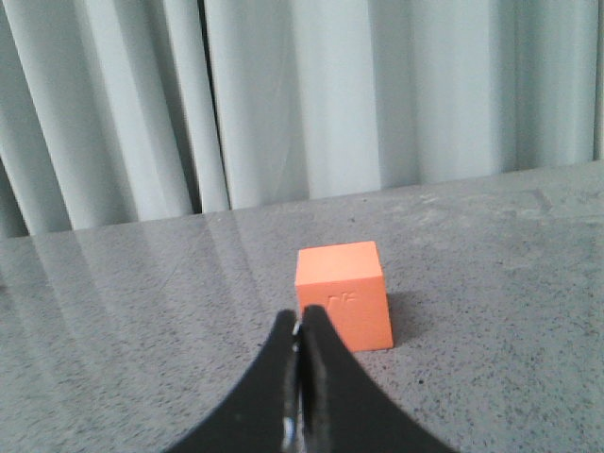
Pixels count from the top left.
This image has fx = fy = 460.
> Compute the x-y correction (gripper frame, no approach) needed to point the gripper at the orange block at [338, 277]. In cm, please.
Right by 2.3 cm, down by 8.1 cm.
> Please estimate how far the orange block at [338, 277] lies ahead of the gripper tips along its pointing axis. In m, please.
0.186 m.
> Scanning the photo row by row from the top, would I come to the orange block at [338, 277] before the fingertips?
Yes.
